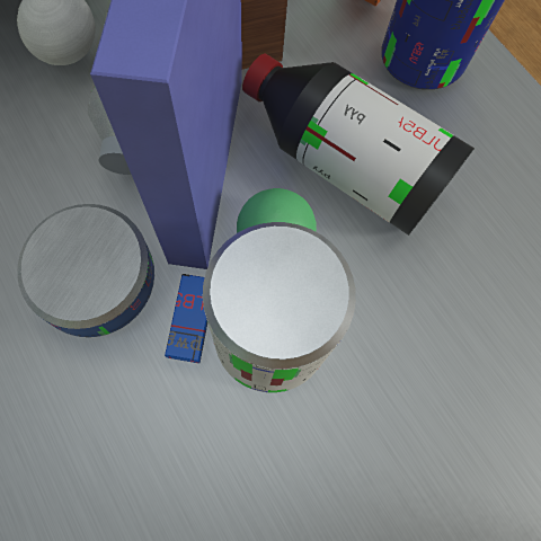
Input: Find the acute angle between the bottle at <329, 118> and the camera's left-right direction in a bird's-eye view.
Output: 38 degrees.
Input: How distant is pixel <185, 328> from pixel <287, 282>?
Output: 116 mm.
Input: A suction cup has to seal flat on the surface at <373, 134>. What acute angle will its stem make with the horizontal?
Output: 71 degrees.
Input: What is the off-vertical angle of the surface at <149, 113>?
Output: 0 degrees.
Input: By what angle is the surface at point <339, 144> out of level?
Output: 47 degrees.
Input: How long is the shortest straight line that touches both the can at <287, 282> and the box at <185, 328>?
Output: 5 mm.
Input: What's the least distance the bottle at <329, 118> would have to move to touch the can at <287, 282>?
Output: 67 mm.
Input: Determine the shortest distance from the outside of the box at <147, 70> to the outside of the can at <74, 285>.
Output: 9 mm.
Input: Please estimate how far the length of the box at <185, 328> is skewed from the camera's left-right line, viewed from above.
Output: 81 degrees.
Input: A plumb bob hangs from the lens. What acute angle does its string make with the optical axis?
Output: 19 degrees.
